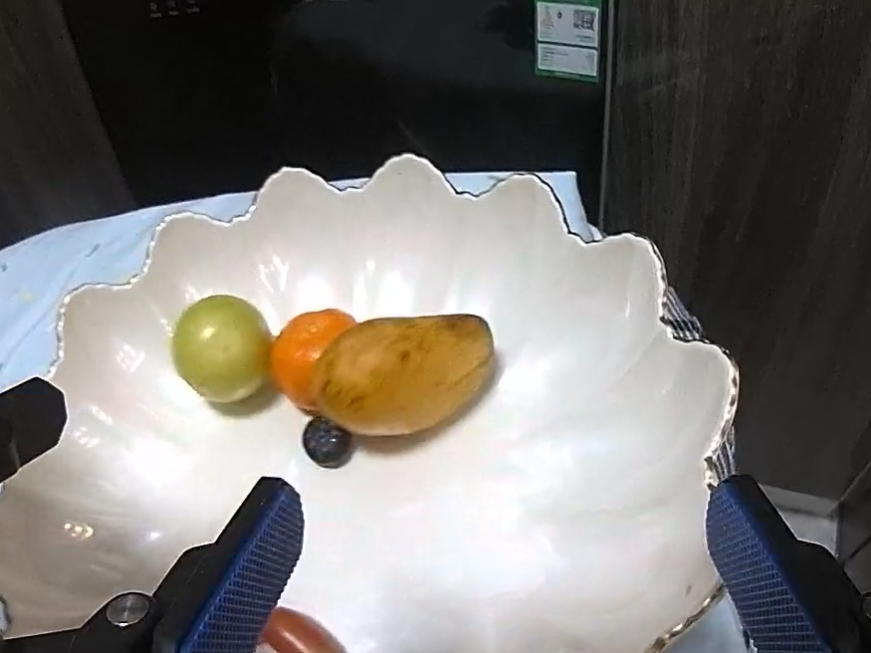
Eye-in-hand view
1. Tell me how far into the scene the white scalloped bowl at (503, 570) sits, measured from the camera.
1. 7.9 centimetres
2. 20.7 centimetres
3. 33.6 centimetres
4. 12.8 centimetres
2
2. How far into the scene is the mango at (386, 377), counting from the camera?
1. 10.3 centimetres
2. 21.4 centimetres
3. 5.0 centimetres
2
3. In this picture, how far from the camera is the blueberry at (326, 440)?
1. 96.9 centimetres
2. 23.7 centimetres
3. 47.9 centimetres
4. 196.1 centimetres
2
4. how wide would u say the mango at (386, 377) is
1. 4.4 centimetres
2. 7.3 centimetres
1
